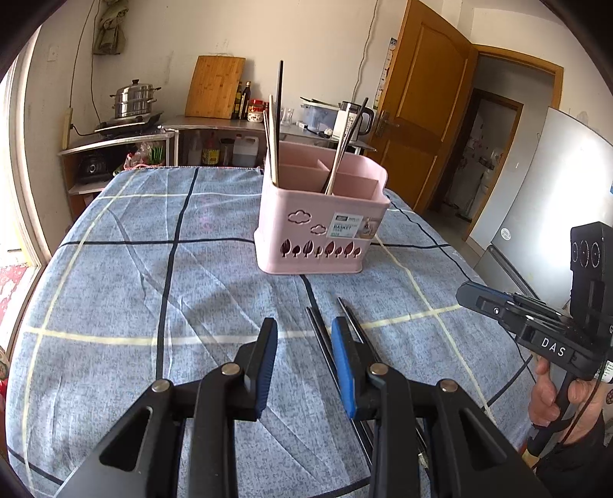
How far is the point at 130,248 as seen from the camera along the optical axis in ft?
0.843

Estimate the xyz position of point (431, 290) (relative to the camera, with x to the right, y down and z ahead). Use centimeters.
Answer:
(20.1, 4.3, 32.8)

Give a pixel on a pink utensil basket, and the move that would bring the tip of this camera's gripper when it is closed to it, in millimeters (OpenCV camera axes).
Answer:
(318, 230), offset (18, -72, 137)

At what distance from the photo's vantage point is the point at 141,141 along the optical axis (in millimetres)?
906

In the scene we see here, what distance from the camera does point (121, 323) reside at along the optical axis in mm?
179

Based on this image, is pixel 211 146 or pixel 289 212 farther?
pixel 211 146

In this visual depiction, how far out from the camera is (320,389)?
0.611 feet

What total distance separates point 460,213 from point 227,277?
4.078m

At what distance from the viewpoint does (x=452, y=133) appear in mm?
1394

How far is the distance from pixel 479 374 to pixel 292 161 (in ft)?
1.232

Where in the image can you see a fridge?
[544,184]

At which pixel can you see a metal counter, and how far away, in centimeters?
(215, 125), 97.2 centimeters

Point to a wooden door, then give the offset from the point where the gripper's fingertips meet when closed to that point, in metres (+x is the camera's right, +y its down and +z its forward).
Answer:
(422, 100), offset (0.811, -1.147, 1.038)

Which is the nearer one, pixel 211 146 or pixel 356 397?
pixel 356 397

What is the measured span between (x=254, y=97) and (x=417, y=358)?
5.363ft

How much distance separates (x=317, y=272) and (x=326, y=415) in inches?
7.10

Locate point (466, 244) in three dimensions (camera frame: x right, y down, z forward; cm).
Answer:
(207.0, -23.3, 245.8)

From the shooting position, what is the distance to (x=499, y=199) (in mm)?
1973

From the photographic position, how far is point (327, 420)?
16.5 cm

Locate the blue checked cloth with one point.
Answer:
(153, 268)

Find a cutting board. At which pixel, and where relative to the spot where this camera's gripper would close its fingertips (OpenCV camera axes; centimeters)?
[215, 86], offset (-54.2, -112.5, 94.7)

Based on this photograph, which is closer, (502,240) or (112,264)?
(112,264)

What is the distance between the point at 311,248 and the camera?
0.943ft
